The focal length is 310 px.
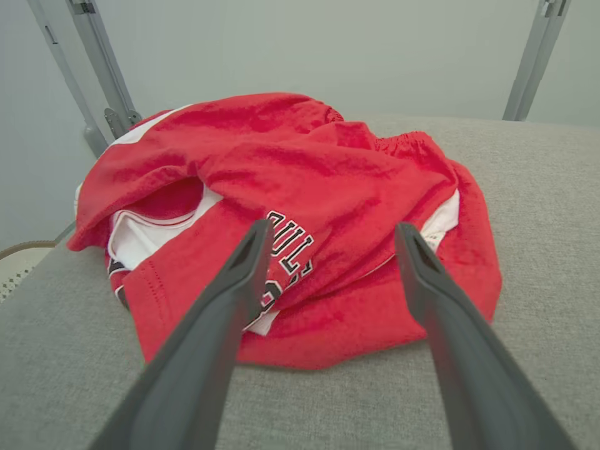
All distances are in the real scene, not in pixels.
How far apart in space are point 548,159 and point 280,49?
55.2 cm

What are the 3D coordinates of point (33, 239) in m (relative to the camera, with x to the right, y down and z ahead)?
(-0.510, 0.027, 0.606)

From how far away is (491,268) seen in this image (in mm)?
177

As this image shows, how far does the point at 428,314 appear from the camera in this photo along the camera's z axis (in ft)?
0.246

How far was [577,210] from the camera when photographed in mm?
227

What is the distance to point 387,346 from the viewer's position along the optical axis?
15.7 cm

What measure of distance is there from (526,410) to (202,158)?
0.647 ft

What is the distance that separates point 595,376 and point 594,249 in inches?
3.84

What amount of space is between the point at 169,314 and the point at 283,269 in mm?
59

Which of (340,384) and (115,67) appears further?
(115,67)

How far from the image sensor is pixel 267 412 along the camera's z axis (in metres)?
0.157

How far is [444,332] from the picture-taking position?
66 millimetres

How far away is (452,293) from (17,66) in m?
0.774

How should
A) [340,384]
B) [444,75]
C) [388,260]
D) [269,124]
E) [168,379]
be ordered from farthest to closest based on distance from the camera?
1. [444,75]
2. [269,124]
3. [388,260]
4. [340,384]
5. [168,379]

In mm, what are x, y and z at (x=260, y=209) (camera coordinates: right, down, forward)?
(-22, -9, 175)

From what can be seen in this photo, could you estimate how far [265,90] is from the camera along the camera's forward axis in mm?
700

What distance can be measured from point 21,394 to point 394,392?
0.207 m

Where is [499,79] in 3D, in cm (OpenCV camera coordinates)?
(41.8, -30.7, 59.0)

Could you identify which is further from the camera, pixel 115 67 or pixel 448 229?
pixel 115 67

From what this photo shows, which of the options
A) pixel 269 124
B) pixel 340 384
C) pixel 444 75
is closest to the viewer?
pixel 340 384

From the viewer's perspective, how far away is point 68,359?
0.188 meters

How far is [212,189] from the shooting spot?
20.0cm

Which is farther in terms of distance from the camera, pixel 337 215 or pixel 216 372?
pixel 337 215
